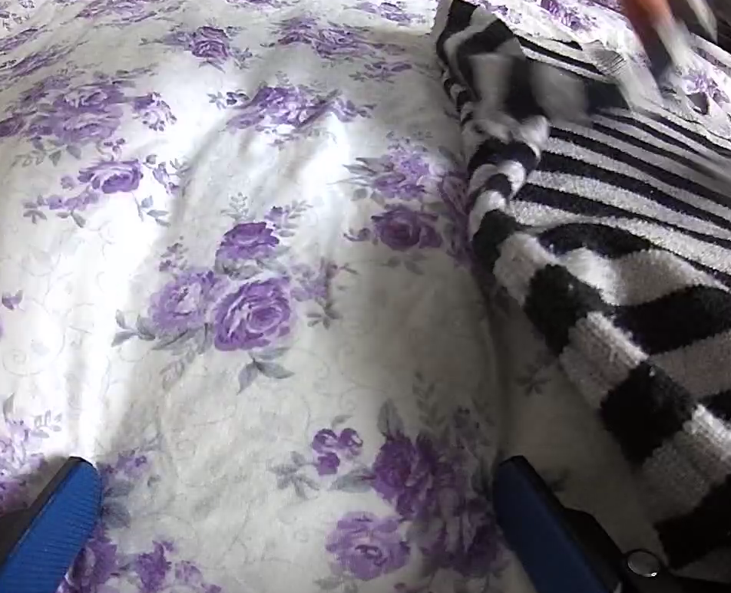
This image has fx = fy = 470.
(1) Give the depth of pixel (x=46, y=113) relative to the camera.
A. 2.8 cm
B. 12.7 cm
C. 26.9 cm
D. 6.0 cm
Solution: B
(2) Give the depth of the floral bed cover located at (x=163, y=229) relative to the camera.
A. 21.3 cm
B. 11.7 cm
C. 38.8 cm
Solution: B
(3) Give the depth of pixel (x=246, y=282) relative to the camera.
A. 27.4 cm
B. 6.6 cm
C. 10.7 cm
D. 17.1 cm
Solution: C
